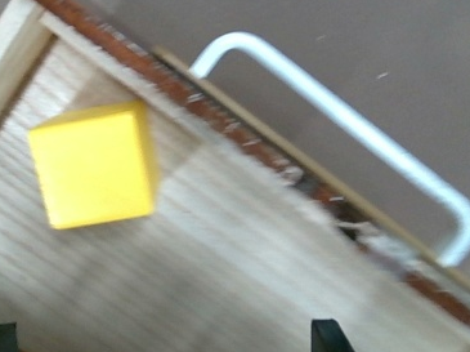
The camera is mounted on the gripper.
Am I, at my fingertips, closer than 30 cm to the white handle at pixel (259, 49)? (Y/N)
Y
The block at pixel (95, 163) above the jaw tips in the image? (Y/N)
Y.
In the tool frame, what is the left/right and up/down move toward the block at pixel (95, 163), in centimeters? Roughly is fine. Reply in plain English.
To line the gripper up with the block at pixel (95, 163) in its own frame, it should move 3 cm to the left and 5 cm up.
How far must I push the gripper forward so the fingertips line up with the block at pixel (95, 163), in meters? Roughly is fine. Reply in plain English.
To be level with the block at pixel (95, 163), the gripper must still advance 0.06 m.
